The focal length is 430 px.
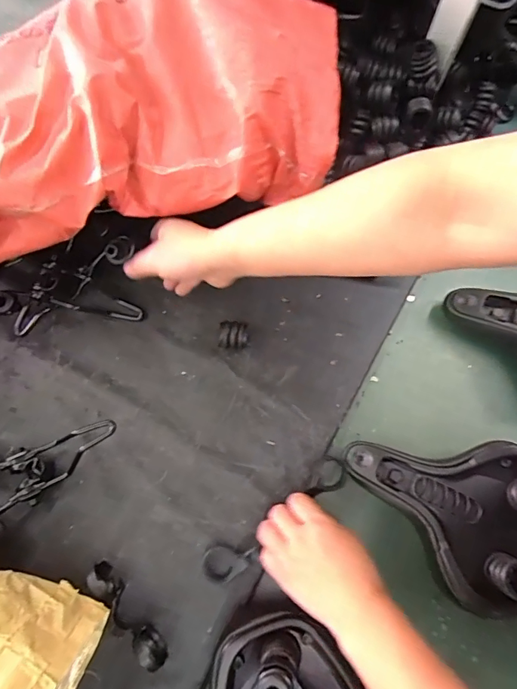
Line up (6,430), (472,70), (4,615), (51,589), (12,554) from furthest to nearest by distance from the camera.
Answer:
(472,70)
(6,430)
(12,554)
(51,589)
(4,615)

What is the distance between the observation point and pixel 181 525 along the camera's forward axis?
0.528 m

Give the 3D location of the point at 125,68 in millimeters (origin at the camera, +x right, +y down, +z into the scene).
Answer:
(-147, -305, 479)

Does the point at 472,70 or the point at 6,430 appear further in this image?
the point at 472,70

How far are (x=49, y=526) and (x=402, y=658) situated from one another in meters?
0.408

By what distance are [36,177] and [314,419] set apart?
16.57 inches

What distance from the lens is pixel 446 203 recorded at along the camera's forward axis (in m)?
0.301

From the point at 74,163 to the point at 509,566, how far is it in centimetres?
62.1

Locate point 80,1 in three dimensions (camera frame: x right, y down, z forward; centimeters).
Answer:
(-20.3, -39.1, 49.4)

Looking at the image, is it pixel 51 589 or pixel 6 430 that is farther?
pixel 6 430

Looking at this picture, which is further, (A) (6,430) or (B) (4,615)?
(A) (6,430)

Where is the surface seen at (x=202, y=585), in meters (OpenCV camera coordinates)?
(-0.065, 0.279, 0.502)

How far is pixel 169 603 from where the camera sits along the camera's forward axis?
19.74 inches

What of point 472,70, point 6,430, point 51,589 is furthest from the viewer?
point 472,70

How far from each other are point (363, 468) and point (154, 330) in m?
0.329

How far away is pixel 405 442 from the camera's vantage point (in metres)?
0.585

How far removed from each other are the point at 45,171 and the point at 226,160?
0.613ft

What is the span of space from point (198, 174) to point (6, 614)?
0.473m

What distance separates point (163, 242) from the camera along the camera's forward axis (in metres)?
0.457

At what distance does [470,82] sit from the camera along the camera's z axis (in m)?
0.665

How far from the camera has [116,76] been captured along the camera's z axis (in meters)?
0.446

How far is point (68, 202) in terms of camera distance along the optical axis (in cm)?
46.4

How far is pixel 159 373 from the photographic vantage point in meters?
0.585
